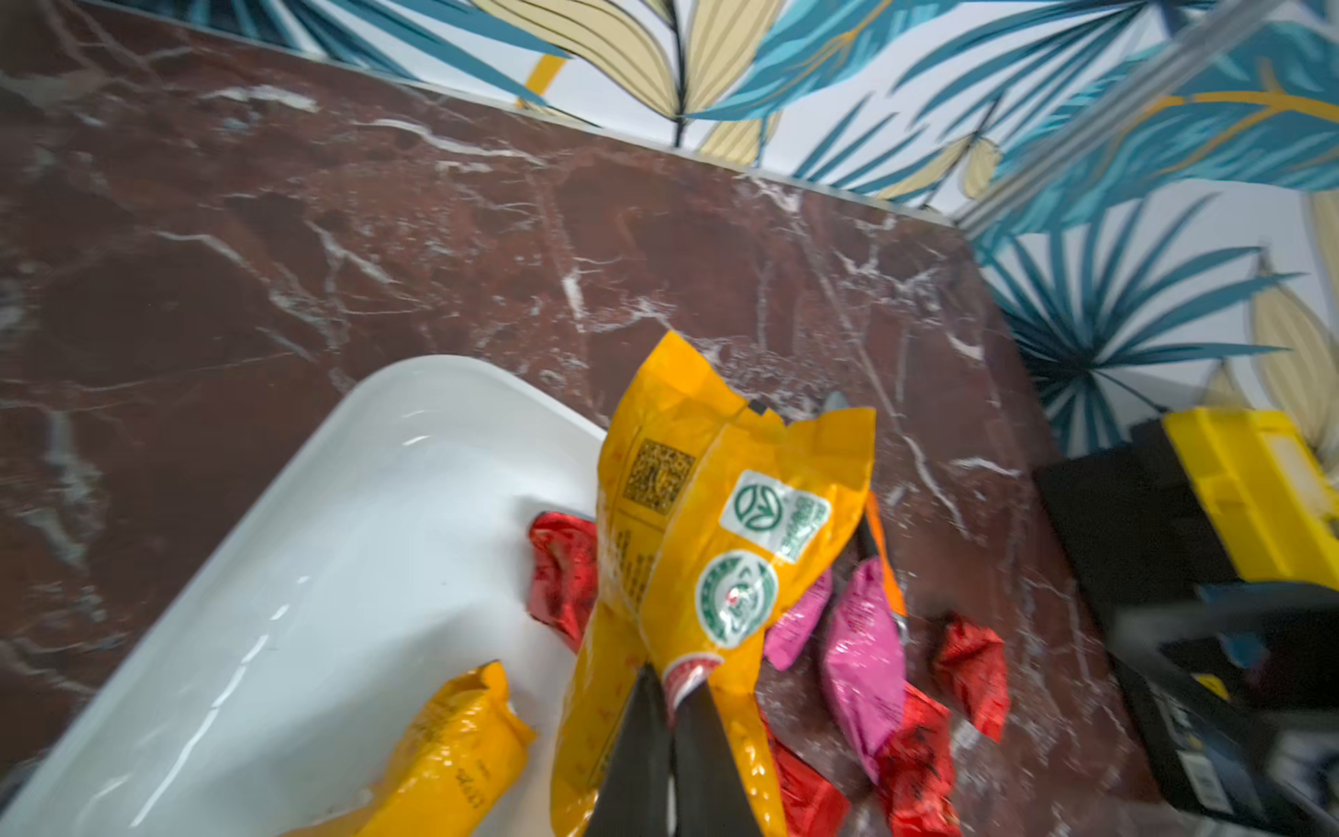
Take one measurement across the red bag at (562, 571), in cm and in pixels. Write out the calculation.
Actual size ≈ 6.7 cm
Endpoints: (561, 634), (563, 513)
Size in pixels = √((563 - 561)² + (634 - 513)²) = 121 px
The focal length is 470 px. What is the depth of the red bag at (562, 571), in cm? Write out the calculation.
Depth = focal length × actual size / size in pixels = 470 × 6.7 / 121 = 26.0 cm
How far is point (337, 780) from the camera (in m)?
0.208
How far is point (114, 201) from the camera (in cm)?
24.3
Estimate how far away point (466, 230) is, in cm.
33.0
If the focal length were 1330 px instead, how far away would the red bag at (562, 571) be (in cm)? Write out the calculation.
Depth = focal length × actual size / size in pixels = 1330 × 6.7 / 121 = 73.6 cm
